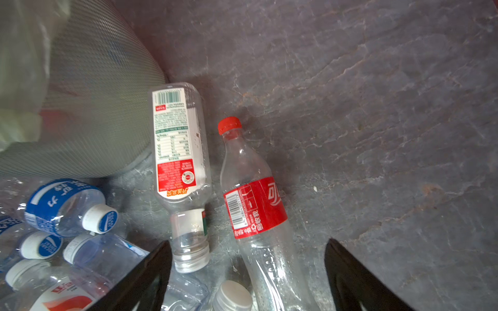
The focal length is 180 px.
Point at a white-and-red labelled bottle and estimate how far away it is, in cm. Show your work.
Pixel: (253, 201)
Opposite edges: (232, 228), (284, 209)
Size in pixels = √((284 − 232)² + (228 − 209)²) = 55 px
Real size ≈ 5.7 cm
Distance = focal length × real size ÷ size in pixels = 180 × 5.7 ÷ 55 = 18.7 cm
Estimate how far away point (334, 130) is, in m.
0.24
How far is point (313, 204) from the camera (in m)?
0.22
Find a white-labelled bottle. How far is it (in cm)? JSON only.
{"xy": [182, 171], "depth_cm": 19.3}
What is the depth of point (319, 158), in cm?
23.3
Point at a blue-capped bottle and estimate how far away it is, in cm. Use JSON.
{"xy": [63, 206], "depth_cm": 20.7}
